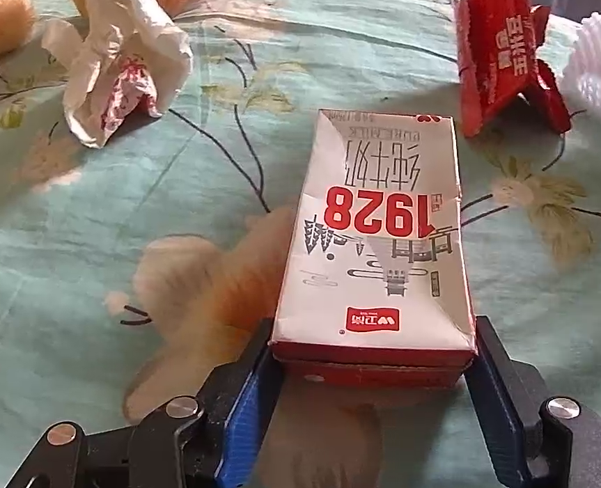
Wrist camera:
Operator: How far from the camera would you say the point at (437, 272) is?
Robot: Seen from the camera, the point at (437, 272) lies at a depth of 10.7 cm.
Operator: In the actual world, the red snack wrapper @ (504, 53) is how far from the green floral cloth @ (10, 262)?
Robot: Going straight from the red snack wrapper @ (504, 53) to the green floral cloth @ (10, 262) covers 21.9 cm.
Operator: Say how far the point at (531, 338) is from the crumpled white tissue @ (121, 60).
Robot: The Euclidean distance from the point at (531, 338) to the crumpled white tissue @ (121, 60) measures 19.1 cm.
Operator: I need to know which is nearer the camera, the crumpled white tissue @ (121, 60) or the green floral cloth @ (10, 262).
Robot: Depth-wise, of the crumpled white tissue @ (121, 60) and the green floral cloth @ (10, 262), the nearer is the green floral cloth.
Operator: Can you tell how far the red snack wrapper @ (504, 53) is from the camera?
Robot: From the look of it, the red snack wrapper @ (504, 53) is 15.6 cm from the camera.
Operator: Out of the point at (494, 397) and the point at (401, 129), which is closer in?
Robot: Of the point at (401, 129) and the point at (494, 397), the one nearer the lens is the point at (494, 397).
